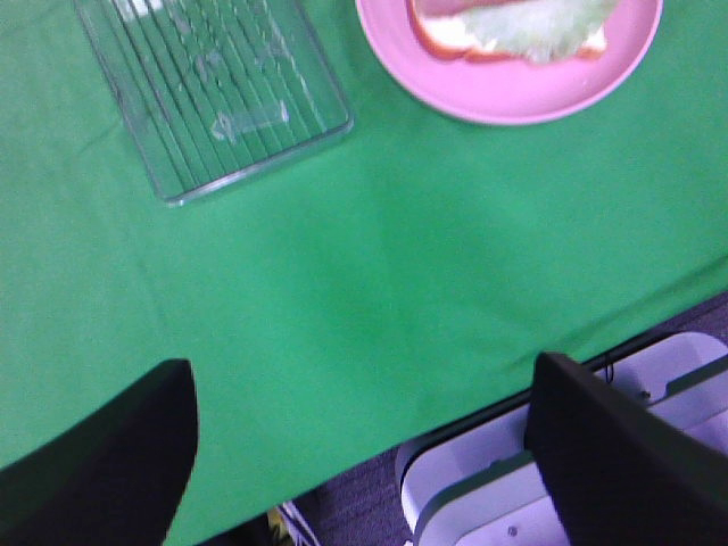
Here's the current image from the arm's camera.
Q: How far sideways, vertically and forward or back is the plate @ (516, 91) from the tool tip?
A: Right 11.4 cm / up 3.4 cm / forward 30.9 cm
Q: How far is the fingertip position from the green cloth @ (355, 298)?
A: Approximately 27.1 cm
